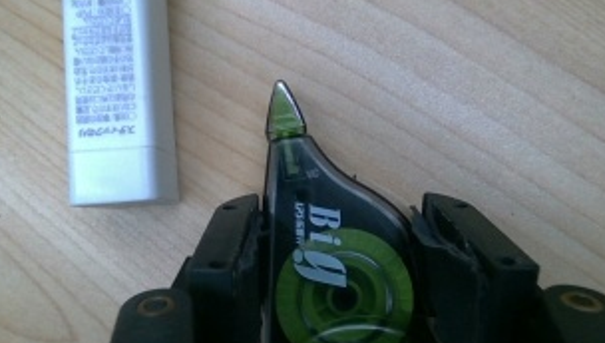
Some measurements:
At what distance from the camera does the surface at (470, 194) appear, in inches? It's about 4.4 in away.
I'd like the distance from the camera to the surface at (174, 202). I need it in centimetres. Depth: 11.1 cm.
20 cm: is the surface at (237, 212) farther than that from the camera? No.
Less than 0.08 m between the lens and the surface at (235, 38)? No.
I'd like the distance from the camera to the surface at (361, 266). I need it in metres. It's roughly 0.081 m from the lens.
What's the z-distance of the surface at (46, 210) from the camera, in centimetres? The surface at (46, 210) sits about 11.1 cm away.
